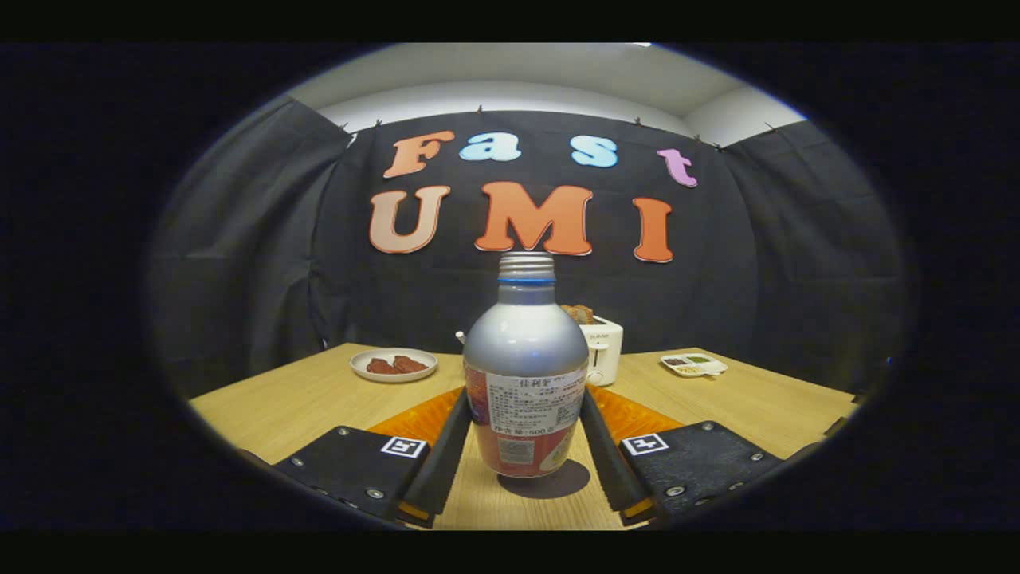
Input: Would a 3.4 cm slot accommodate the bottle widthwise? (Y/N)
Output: N.
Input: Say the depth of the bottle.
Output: Around 10.5 cm.
